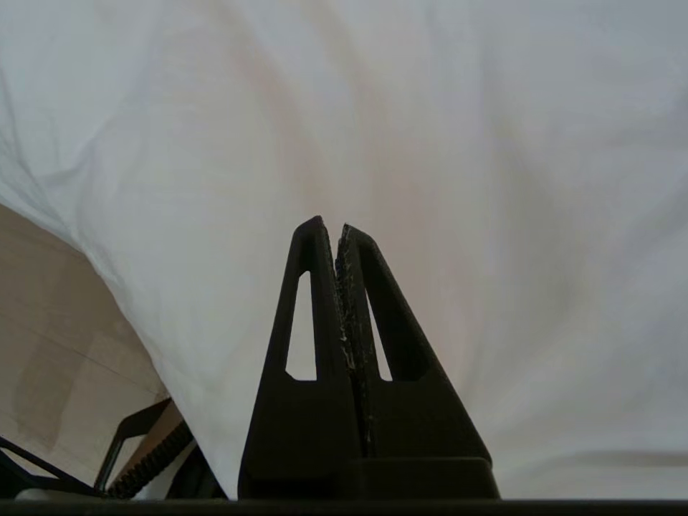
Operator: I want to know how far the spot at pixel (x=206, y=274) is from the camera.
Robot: It's roughly 20.9 centimeters from the lens.
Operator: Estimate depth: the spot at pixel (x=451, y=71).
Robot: It's 24.2 centimeters away.
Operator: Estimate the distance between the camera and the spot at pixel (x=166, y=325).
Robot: I'd estimate 21.5 centimeters.
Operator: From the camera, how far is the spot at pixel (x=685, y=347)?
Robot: Estimated at 19.3 centimeters.
